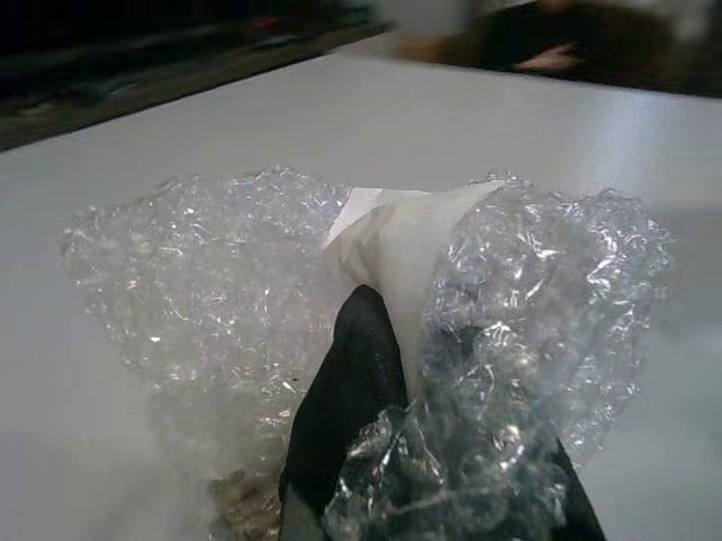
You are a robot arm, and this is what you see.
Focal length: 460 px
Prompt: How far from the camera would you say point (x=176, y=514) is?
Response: 0.169 meters

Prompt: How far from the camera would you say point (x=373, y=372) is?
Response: 0.068 meters

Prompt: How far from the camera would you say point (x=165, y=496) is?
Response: 0.175 meters

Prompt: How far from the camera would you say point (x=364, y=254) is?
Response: 0.097 meters

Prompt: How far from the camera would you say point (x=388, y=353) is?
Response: 0.071 meters

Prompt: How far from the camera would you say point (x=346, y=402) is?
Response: 0.067 meters

